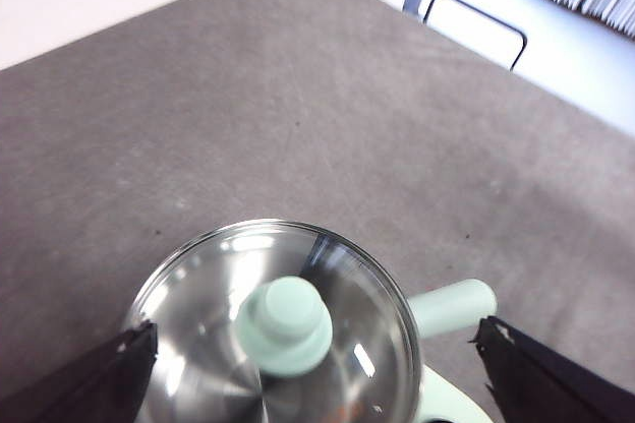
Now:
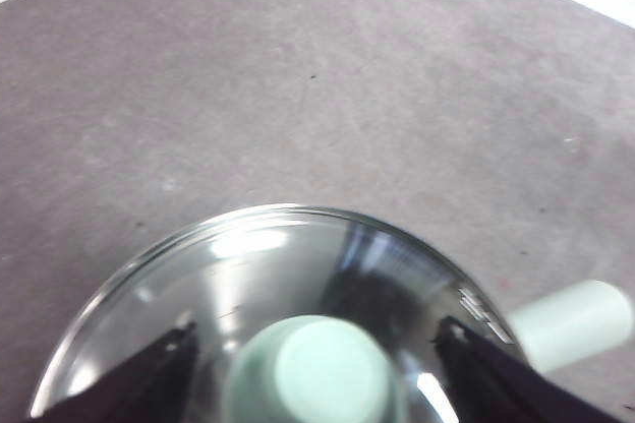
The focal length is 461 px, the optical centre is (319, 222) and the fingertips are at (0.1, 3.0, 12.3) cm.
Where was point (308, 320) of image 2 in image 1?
[284, 277]
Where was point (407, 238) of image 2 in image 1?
[352, 246]
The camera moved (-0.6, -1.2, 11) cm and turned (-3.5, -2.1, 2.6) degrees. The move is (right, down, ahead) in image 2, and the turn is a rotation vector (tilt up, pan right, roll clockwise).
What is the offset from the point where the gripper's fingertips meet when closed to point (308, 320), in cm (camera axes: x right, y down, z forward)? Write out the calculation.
In image 1: (284, 277)
Lens distortion: small
Without the rotation = (284, 277) rotated by (3.5, 2.1, -2.6) degrees = (303, 250)
Shift in y = 250 - 320 = -70 px
Pixels from centre = 250 - 222 = 28 px
Depth = (focal length * move down - pixels from centre * move ahead) / shift = (461 * (-1.2) - 28 * 11) / (-70) = (-553.2 - 308) / (-70) = -861.2 / (-70) = 12.3 cm
Right of the camera = (x - centre x) * depth / focal length = (308 - 319) * 12.3 / 461 = -0.3 cm
Down from the camera = (y - centre y) * depth / focal length = (320 - 222) * 12.3 / 461 = 2.6 cm
From the fingertips = (right, down, depth) - fingertips = (-0.3, 2.6, 12.3) - (0.1, 3.0, 12.3) = (-0.4, -0.4, 0.0) cm
Between the fingers? yes
